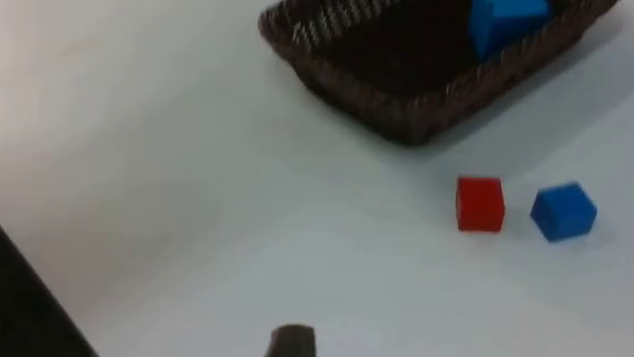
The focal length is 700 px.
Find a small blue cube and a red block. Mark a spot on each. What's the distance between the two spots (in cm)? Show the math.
Small blue cube: at (511, 7), depth ~ 57.4 cm
Red block: at (480, 203), depth ~ 48.1 cm
Offset in the image plane ~ 16.5 cm
Depth offset = 57.4 - 48.1 = 9.3 cm
Total distance = sqrt(offset in the image plane**2 + depth offset**2) = sqrt(16.5**2 + 9.3**2) = 18.9 cm
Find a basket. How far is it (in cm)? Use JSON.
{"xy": [373, 36], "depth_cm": 64.8}
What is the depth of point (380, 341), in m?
0.440
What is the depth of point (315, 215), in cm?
51.5
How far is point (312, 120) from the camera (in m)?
0.588
